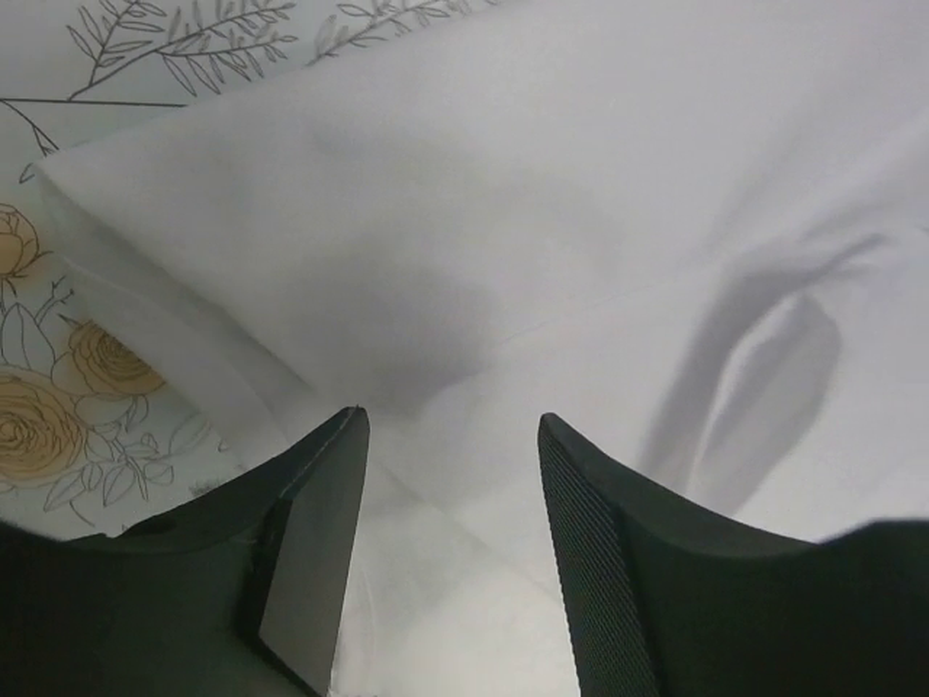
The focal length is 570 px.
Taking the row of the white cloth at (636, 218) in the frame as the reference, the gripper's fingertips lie below it.
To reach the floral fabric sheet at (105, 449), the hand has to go left.
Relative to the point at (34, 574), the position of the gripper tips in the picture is higher.
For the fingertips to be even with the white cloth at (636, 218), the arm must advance 5.6 centimeters.
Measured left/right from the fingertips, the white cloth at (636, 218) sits 5.5 centimeters to the right.
